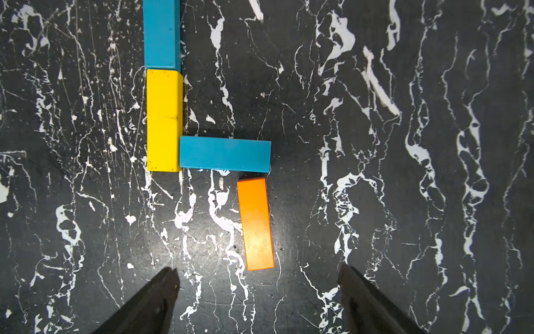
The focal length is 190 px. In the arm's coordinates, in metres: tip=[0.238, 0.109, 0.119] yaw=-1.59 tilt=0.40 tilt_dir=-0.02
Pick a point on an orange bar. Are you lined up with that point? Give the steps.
Orange bar: pixel (256, 224)
Spot straight below the gripper: (260, 215)
Gap right in the image ≈ -0.004 m
Gap up in the image ≈ -0.009 m
Image right, in the arm's axes = (cos(yaw), sin(yaw)) = (cos(-1.59), sin(-1.59)) = (-0.019, -1.000)
Image up, in the arm's axes = (-sin(yaw), cos(yaw)) = (1.000, -0.019)
Move = gap right · image right + gap up · image up = -0.004 · (-0.019, -1.000) + (-0.009) · (1.000, -0.019) = (-0.009, 0.004) m
New position = tip + move = (0.238, 0.109) + (-0.009, 0.004) = (0.229, 0.113) m
Distance to move = √((-0.009)² + 0.004²) = 0.010 m
Lined up (within 0.02 m)? 0.010 < 0.02, so yes
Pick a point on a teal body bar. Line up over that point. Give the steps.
Teal body bar: pixel (225, 155)
Spot straight below the gripper: (260, 215)
Gap right in the image ≈ -0.034 m
Gap up in the image ≈ 0.057 m
Image right, in the arm's axes = (cos(yaw), sin(yaw)) = (cos(-1.59), sin(-1.59)) = (-0.019, -1.000)
Image up, in the arm's axes = (-sin(yaw), cos(yaw)) = (1.000, -0.019)
Move = gap right · image right + gap up · image up = -0.034 · (-0.019, -1.000) + 0.057 · (1.000, -0.019) = (0.058, 0.033) m
New position = tip + move = (0.238, 0.109) + (0.058, 0.033) = (0.296, 0.142) m
Distance to move = √(0.058² + 0.033²) = 0.067 m
Lined up to begin with (within 0.02 m)? 0.067 ≥ 0.02, so no
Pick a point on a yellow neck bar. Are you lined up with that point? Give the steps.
Yellow neck bar: pixel (164, 120)
Spot straight below the gripper: (260, 215)
Gap right in the image ≈ -0.094 m
Gap up in the image ≈ 0.089 m
Image right, in the arm's axes = (cos(yaw), sin(yaw)) = (cos(-1.59), sin(-1.59)) = (-0.019, -1.000)
Image up, in the arm's axes = (-sin(yaw), cos(yaw)) = (1.000, -0.019)
Move = gap right · image right + gap up · image up = -0.094 · (-0.019, -1.000) + 0.089 · (1.000, -0.019) = (0.091, 0.092) m
New position = tip + move = (0.238, 0.109) + (0.091, 0.092) = (0.329, 0.201) m
Distance to move = √(0.091² + 0.092²) = 0.129 m
Lined up (within 0.02 m)? 0.129 ≥ 0.02, so no
